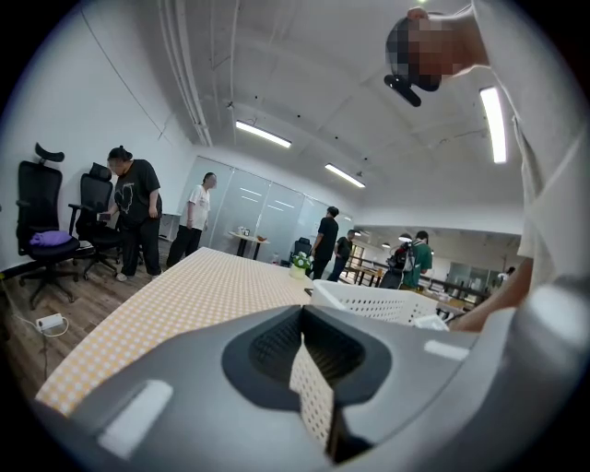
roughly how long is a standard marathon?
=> about 42 kilometres
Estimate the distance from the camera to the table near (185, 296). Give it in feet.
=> approx. 1.1 feet
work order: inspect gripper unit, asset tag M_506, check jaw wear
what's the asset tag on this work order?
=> the asset tag is M_506.
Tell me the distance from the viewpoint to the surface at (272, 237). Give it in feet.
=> approx. 12.2 feet
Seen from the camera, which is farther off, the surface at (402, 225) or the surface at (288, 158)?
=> the surface at (288, 158)
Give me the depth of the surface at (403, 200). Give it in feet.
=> approx. 10.8 feet
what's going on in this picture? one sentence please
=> a fisheye view from a gripper shows a checkered tablecloth and a white basket in an office-like room, with several people standing around in the background.
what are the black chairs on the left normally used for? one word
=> sitting
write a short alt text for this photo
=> wide-angle gripper view of a busy room with people, office chairs and a checkered table.
